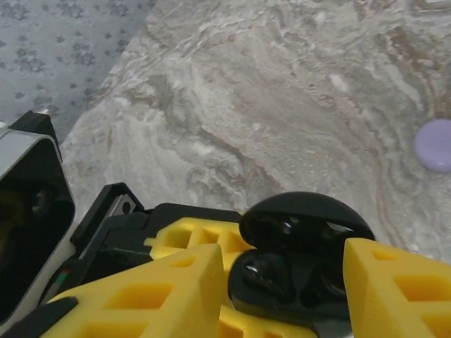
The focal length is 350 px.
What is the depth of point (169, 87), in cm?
54.6
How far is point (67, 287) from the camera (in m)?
0.125
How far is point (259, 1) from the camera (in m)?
0.542
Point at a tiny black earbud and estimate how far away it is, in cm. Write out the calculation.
Position in the image: (266, 270)
Edge pixels: (243, 260), (292, 283)
Size in pixels = √((292 − 243)² + (283 − 260)²) = 54 px
Physical size ≈ 1.8 cm
Distance = focal length × physical size / size in pixels = 350 × 1.8 / 54 = 11.7 cm
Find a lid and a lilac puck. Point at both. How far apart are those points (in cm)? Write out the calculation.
Lid: pixel (298, 222), depth ≈ 12.1 cm
Lilac puck: pixel (442, 144), depth ≈ 31.5 cm
Gap across the image ≈ 14.2 cm
Depth gap = 31.5 − 12.1 = 19.4 cm
Distance = √(gap across the image² + depth gap²) = √(14.2² + 19.4²) = 24.0 cm
